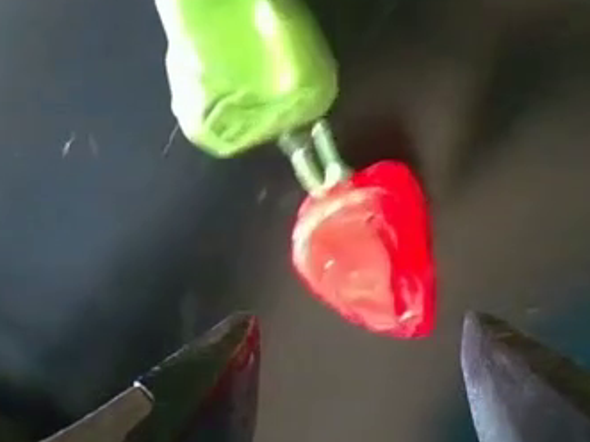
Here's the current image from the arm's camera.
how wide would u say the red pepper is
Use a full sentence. Width-wise, the red pepper comes in at 0.028m.
